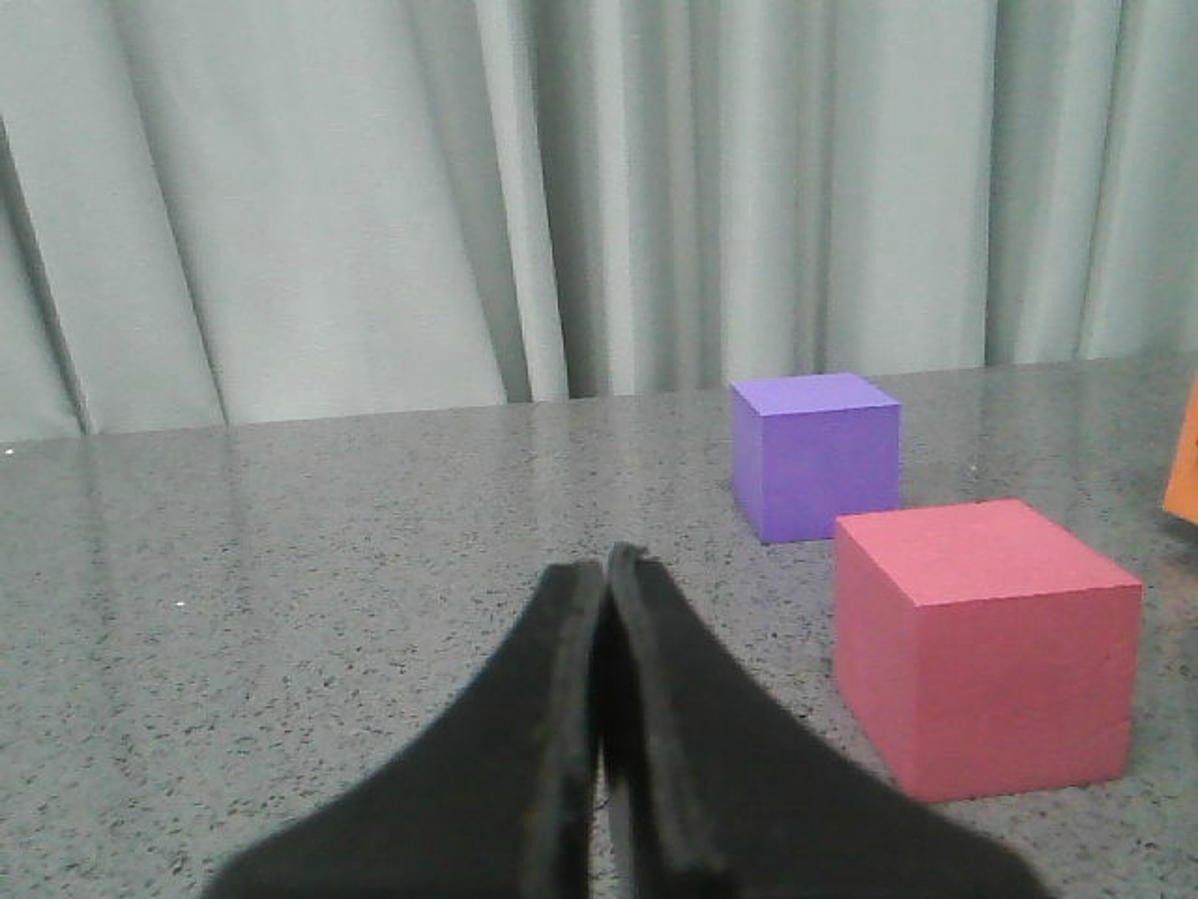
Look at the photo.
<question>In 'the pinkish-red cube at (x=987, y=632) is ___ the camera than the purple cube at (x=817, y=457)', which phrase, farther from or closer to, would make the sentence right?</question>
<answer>Closer to.</answer>
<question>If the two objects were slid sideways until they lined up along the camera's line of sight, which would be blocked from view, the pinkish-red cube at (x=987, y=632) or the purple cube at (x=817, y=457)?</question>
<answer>The purple cube.</answer>
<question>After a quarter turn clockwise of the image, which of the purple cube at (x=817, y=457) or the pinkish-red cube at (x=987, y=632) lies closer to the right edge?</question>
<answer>The purple cube.</answer>
